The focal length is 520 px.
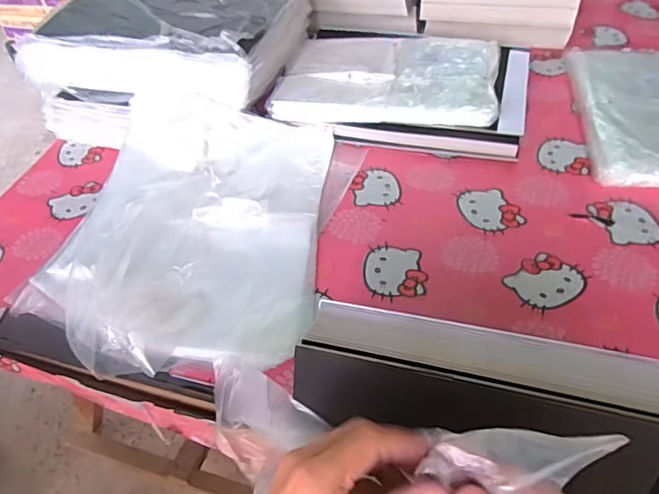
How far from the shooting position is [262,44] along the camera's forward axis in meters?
0.78

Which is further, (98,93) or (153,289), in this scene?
(98,93)

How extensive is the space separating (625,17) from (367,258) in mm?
852

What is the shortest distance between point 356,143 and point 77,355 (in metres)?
0.50

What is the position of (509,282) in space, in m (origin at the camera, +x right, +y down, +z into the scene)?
(0.207, 0.042, 0.615)

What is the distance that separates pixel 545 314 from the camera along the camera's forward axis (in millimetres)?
584

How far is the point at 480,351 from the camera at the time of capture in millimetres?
392

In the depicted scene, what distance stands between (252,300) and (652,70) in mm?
727

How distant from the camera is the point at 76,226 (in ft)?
2.33

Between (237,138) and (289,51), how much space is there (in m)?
0.22

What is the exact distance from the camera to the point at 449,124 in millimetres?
778

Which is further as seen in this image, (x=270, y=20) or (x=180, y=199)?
(x=270, y=20)

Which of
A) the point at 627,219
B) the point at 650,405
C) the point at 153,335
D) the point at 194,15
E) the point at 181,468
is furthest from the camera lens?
the point at 181,468

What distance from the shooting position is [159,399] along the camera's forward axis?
0.54 m

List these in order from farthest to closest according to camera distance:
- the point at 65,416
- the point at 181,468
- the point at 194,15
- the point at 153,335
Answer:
the point at 65,416
the point at 181,468
the point at 194,15
the point at 153,335

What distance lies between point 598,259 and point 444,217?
187 mm

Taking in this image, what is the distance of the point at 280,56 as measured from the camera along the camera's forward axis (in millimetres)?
874

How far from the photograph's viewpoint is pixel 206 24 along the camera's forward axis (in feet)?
2.69

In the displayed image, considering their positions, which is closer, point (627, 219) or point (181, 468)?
point (627, 219)

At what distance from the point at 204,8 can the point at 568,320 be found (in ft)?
2.39

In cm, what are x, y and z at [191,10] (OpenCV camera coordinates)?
(-23.1, -39.0, 86.9)

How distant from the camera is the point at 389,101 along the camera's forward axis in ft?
2.61

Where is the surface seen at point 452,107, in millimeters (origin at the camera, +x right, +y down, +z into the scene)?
(175, -200, 776)
